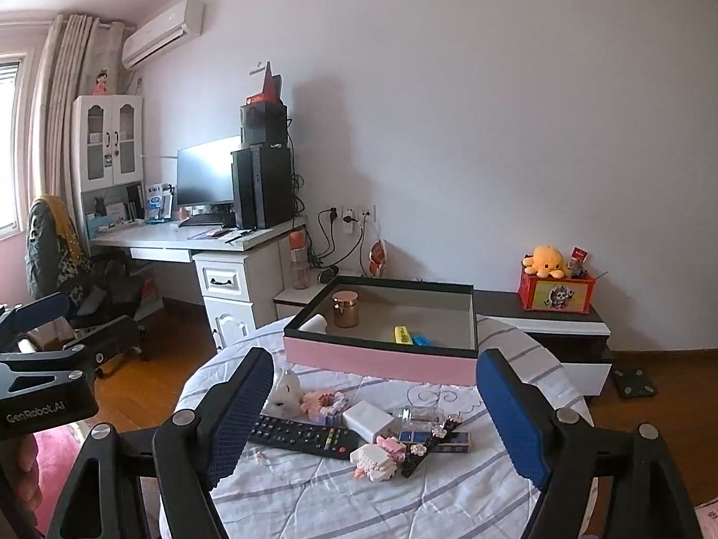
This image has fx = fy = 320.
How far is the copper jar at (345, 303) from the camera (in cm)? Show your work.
Real size ≈ 6.6 cm
Opposite edges: (345, 290), (347, 328)
Size in pixels = √((347 - 345)² + (328 - 290)²) = 38 px
Distance = focal length × real size / size in pixels = 320 × 6.6 / 38 = 55.6 cm
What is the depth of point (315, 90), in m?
1.395
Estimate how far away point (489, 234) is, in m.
1.387
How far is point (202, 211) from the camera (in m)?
1.744
